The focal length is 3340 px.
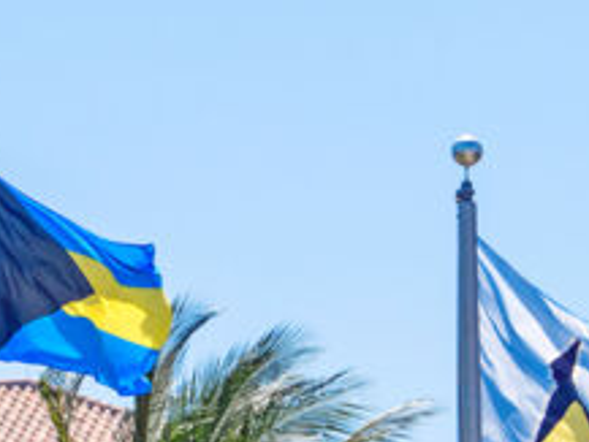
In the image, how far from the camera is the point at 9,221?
18526mm

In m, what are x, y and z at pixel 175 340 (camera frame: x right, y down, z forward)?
(-0.88, 0.88, 24.52)

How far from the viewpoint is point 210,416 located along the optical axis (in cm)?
2395

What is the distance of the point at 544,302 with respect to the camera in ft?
63.3

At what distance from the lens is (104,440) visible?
44.3 meters

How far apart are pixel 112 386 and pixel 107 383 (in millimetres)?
175

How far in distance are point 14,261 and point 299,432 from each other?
232 inches

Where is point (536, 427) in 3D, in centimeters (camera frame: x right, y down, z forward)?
(137, 117, 1907)

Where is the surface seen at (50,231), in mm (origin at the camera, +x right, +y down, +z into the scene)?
(-1355, 60, 18489)

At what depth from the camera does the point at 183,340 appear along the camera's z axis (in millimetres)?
24431

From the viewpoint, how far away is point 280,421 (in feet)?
78.7

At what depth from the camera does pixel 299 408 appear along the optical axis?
2409cm

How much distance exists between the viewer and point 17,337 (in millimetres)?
18532

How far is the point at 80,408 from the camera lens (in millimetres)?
45777
